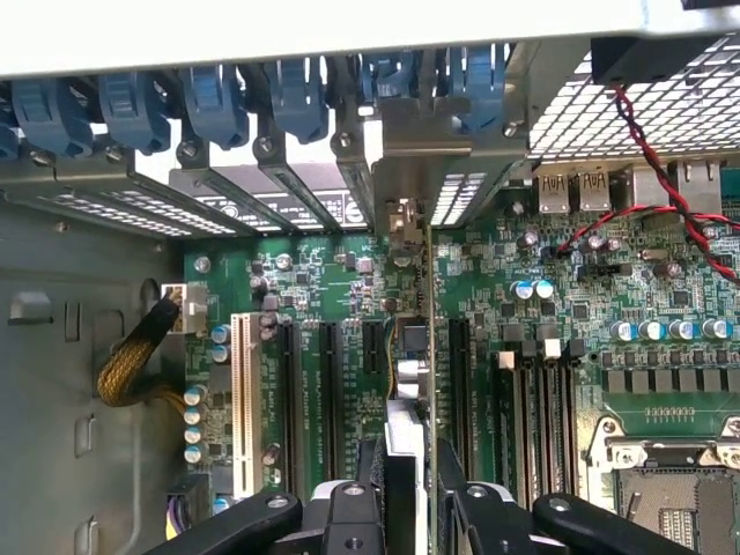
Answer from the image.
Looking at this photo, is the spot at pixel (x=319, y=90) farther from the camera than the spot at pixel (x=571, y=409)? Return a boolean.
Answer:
false
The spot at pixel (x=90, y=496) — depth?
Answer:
17.0 cm
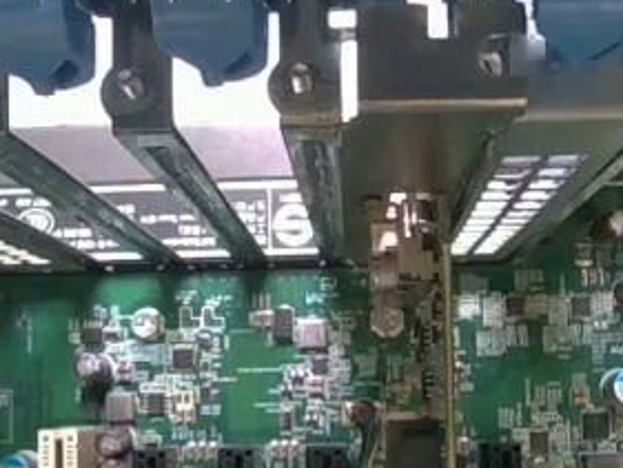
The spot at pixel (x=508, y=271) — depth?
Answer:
21.2 cm
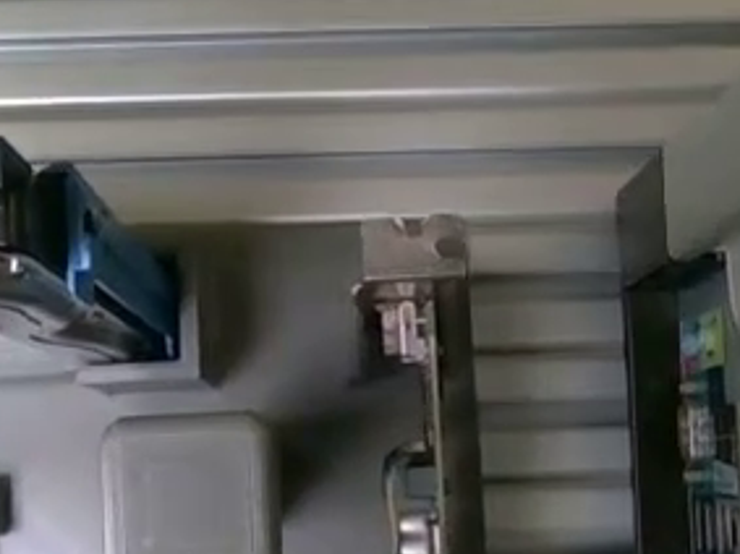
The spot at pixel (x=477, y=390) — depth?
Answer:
31.7 cm
